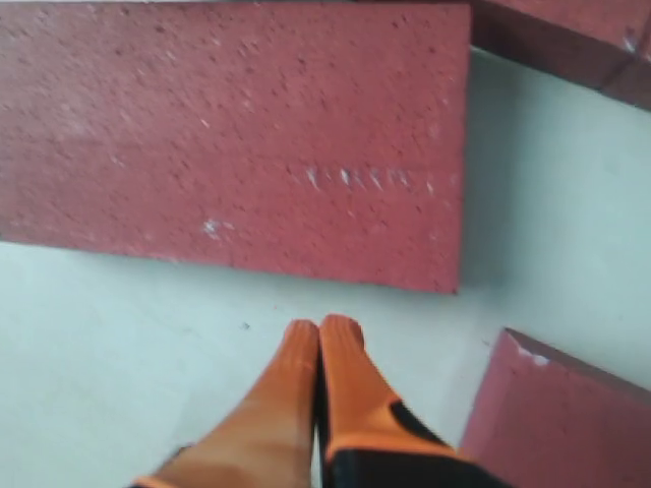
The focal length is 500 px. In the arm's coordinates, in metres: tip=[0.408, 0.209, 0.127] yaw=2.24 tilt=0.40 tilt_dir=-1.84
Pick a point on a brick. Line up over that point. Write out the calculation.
Brick: at (554, 422)
Going straight down, the gripper lands at: (373, 290)
Error right in the image ≈ 0.072 m
Error up in the image ≈ -0.047 m
Image right, in the arm's axes = (cos(yaw), sin(yaw)) = (cos(2.24), sin(2.24)) = (-0.620, 0.784)
Image up, in the arm's axes = (-sin(yaw), cos(yaw)) = (-0.784, -0.620)
Move = error right · image right + error up · image up = 0.072 · (-0.620, 0.784) + (-0.047) · (-0.784, -0.620) = (-0.008, 0.086) m
Target = tip + move = (0.408, 0.209) + (-0.008, 0.086) = (0.400, 0.295) m
Distance to move = √((-0.008)² + 0.086²) = 0.086 m
Lined up already (within 0.02 m)? 0.086 ≥ 0.02, so no
